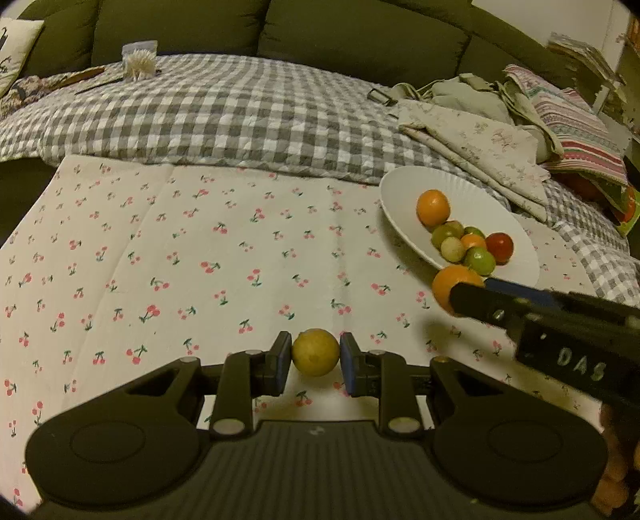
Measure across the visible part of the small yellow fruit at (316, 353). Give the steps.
Physical size ≈ 2.4 cm
Edges: (316, 328), (316, 377)
Apparent size = 377 − 328 = 49 px
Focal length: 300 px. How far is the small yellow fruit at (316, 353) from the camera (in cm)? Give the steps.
Depth = focal length × physical size ÷ apparent size = 300 × 2.4 ÷ 49 = 14.7 cm
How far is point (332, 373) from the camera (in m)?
0.201
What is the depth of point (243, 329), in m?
0.212
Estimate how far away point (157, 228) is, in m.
0.260
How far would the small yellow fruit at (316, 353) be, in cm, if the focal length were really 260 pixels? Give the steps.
Depth = focal length × physical size ÷ apparent size = 260 × 2.4 ÷ 49 = 12.7 cm
